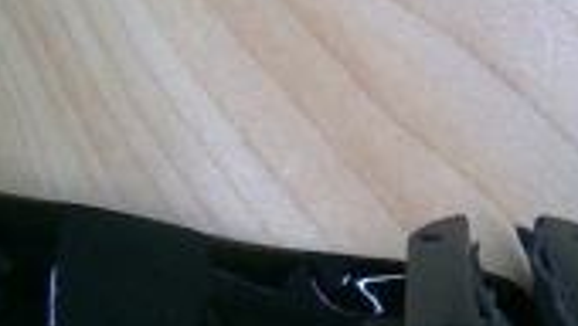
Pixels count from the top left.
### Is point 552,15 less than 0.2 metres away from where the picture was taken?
yes

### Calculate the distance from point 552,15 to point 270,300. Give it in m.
0.070 metres

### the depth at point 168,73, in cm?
13.8 centimetres

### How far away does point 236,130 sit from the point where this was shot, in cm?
13.1 centimetres

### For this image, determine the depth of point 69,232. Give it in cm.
9.3 centimetres

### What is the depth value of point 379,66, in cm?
12.7 centimetres

